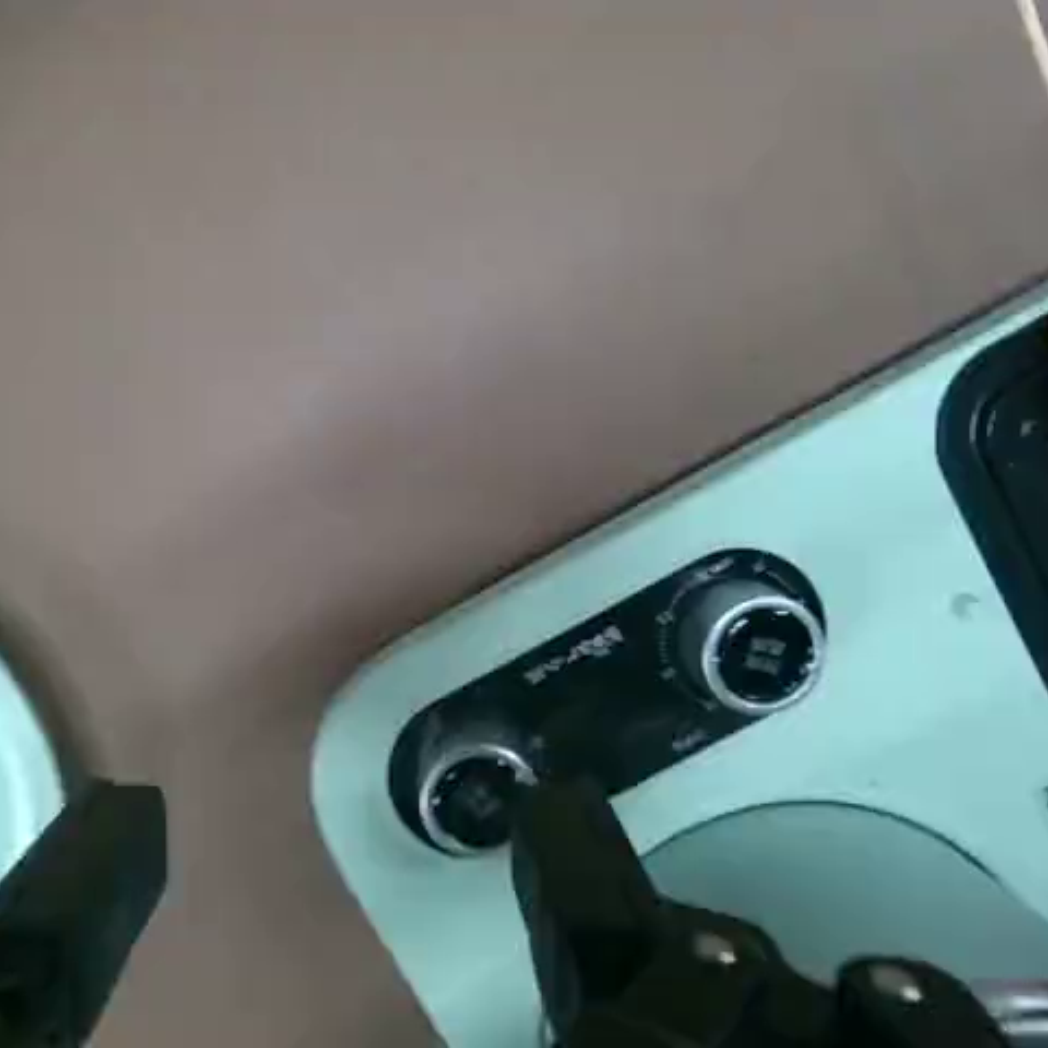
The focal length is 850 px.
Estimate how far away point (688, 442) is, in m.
0.28
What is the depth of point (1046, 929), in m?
0.23
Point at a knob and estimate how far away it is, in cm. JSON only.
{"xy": [760, 649], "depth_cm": 20.9}
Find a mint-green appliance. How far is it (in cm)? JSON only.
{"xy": [885, 570], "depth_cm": 22.5}
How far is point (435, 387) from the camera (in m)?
0.28
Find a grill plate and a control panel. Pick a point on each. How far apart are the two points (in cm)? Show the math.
Grill plate: at (1035, 503), depth ≈ 22.3 cm
Control panel: at (610, 695), depth ≈ 22.8 cm
Difference across the image ≈ 12.4 cm
Depth difference = 22.8 − 22.3 = 0.5 cm
Straight-line distance = √(difference across the image² + depth difference²) = √(12.4² + 0.5²) = 12.4 cm
